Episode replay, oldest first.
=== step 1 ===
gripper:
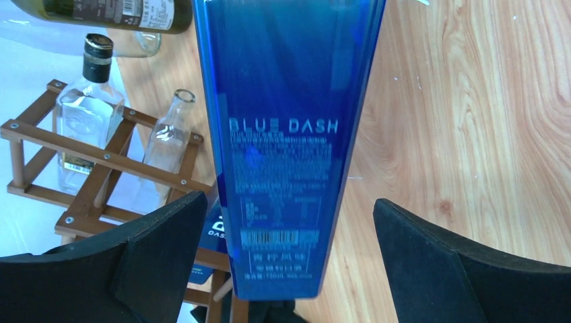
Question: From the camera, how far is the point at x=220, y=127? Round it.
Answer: 0.10 m.

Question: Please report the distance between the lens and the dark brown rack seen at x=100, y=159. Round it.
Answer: 0.38 m.

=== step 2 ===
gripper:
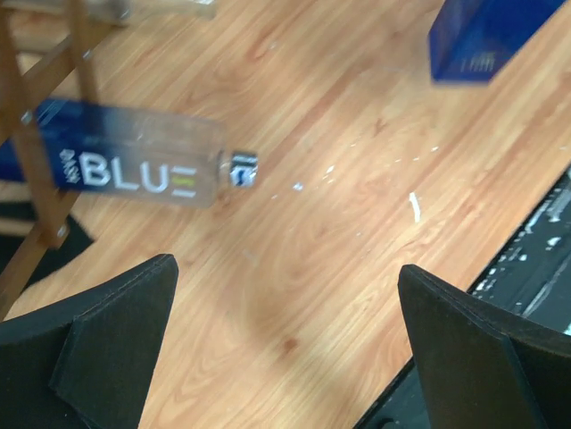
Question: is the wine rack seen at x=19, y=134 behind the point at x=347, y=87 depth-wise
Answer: No.

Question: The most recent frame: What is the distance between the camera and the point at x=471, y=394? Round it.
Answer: 0.09 m.

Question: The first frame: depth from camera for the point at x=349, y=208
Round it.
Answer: 0.37 m.

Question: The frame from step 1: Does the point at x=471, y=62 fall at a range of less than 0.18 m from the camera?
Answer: No.

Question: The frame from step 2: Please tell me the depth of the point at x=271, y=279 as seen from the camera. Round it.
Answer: 0.42 m.

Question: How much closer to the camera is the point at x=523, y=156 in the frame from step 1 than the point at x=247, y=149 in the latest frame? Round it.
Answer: 0.17 m.

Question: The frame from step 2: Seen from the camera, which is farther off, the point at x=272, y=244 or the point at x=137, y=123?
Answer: The point at x=272, y=244.

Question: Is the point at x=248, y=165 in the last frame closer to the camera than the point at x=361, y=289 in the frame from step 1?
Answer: Yes.

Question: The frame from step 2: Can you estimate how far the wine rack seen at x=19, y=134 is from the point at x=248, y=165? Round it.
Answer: 0.17 m.

